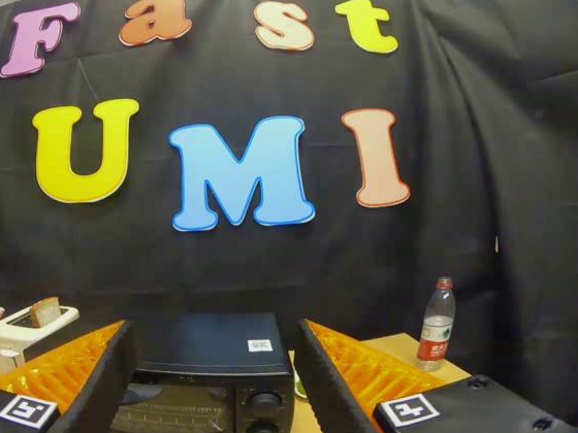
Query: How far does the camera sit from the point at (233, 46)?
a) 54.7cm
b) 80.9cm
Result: b
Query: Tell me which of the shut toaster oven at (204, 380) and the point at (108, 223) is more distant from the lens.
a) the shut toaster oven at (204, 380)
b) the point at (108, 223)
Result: b
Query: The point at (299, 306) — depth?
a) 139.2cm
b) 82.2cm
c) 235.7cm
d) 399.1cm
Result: b
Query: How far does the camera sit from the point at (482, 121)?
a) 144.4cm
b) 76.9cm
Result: b
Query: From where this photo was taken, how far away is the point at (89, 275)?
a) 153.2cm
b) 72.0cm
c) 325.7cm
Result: b
